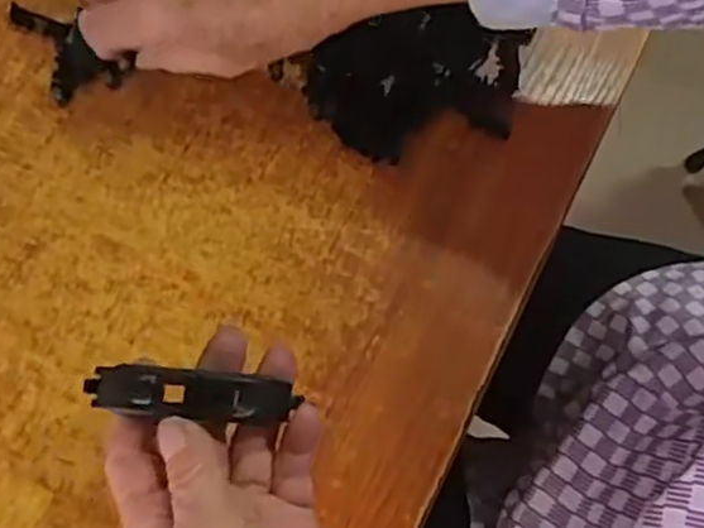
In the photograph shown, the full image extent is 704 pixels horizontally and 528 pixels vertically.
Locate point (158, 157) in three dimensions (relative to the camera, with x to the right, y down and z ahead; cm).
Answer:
(-10.0, -5.5, 42.3)

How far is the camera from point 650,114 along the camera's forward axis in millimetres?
1046

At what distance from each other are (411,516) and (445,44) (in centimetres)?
25.0

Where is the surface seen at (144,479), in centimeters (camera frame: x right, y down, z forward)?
(-7.8, 8.1, 30.9)

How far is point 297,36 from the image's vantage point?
0.376 meters

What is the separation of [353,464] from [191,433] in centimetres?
9.0

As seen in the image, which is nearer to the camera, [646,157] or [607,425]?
[607,425]

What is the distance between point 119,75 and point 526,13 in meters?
0.214

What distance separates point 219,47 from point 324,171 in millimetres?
82

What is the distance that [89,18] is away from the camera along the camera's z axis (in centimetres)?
39.3

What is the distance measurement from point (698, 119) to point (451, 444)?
2.695 feet

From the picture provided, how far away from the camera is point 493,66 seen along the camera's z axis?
44.0 cm

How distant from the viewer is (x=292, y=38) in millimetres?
376

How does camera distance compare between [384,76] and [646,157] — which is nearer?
[384,76]

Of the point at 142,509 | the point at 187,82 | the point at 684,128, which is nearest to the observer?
the point at 142,509

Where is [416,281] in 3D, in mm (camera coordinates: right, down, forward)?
(32, 8, 398)

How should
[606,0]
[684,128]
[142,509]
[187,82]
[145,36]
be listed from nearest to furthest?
[142,509], [606,0], [145,36], [187,82], [684,128]

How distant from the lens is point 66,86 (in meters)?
0.440

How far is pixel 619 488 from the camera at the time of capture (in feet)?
1.267

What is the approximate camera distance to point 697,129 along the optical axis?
1.046 meters

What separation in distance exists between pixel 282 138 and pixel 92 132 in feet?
0.323

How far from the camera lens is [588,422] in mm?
414
